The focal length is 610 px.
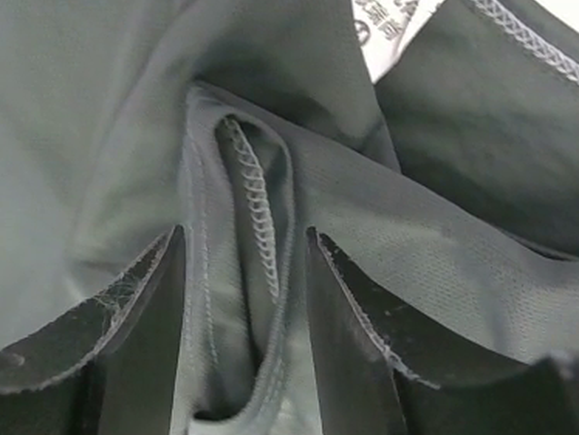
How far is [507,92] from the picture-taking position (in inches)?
6.05

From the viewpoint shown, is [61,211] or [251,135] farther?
[61,211]

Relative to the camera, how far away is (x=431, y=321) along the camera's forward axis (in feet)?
0.31

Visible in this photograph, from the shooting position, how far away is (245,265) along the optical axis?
17.4cm

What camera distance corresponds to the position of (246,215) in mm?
167

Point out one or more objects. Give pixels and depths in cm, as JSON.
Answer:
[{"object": "grey cloth", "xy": [68, 68], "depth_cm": 17.9}]

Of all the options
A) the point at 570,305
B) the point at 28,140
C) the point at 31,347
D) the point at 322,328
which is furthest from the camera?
the point at 28,140

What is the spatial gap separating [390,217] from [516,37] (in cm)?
5.4

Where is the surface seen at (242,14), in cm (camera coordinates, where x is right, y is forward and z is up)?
(-1.2, 14.9, 5.1)

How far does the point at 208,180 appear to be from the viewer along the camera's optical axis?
163 mm

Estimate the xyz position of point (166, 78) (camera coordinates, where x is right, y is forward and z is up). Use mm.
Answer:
(-34, 164, 39)

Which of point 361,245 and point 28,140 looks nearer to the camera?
point 361,245

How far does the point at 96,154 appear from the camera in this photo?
189mm

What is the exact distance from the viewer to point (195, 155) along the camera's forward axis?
0.17m

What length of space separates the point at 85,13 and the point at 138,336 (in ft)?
0.38

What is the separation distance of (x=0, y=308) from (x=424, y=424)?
0.23 metres

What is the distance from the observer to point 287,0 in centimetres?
14.6

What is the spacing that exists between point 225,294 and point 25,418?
128 millimetres
